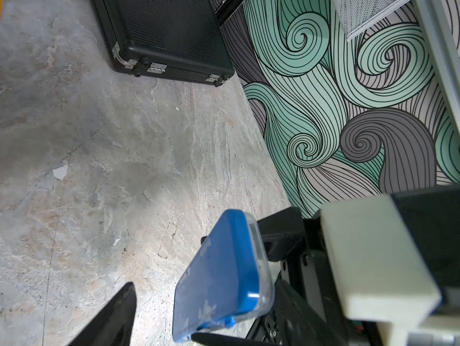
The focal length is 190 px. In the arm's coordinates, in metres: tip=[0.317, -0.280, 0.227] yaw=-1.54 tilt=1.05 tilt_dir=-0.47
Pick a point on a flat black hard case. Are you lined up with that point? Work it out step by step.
Flat black hard case: at (167, 36)
Where the gripper would land if it went straight down: (97, 272)
Offset right in the image ≈ 0.031 m
Offset up in the image ≈ 0.373 m
Image right, in the arm's axes = (cos(yaw), sin(yaw)) = (cos(-1.54), sin(-1.54)) = (0.031, -1.000)
Image up, in the arm's axes = (-sin(yaw), cos(yaw)) = (1.000, 0.031)
Move = offset right · image right + offset up · image up = 0.031 · (0.031, -1.000) + 0.373 · (1.000, 0.031) = (0.374, -0.019) m
Goal = tip + move = (0.317, -0.280) + (0.374, -0.019) = (0.691, -0.299) m
Length of the move = √(0.374² + (-0.019)²) = 0.374 m
Lined up (within 0.02 m)? 0.374 ≥ 0.02, so no
